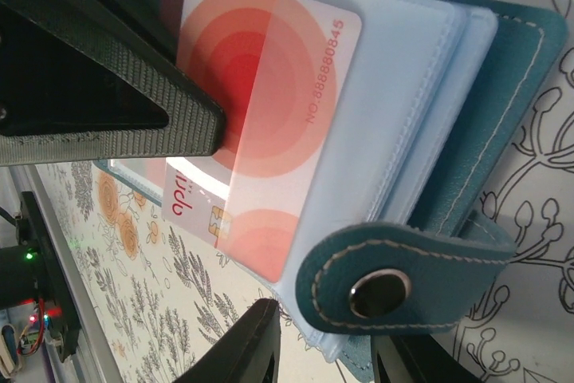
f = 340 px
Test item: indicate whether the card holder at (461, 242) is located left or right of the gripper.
Right!
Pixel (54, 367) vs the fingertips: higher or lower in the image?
Lower
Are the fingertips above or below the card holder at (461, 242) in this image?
Below
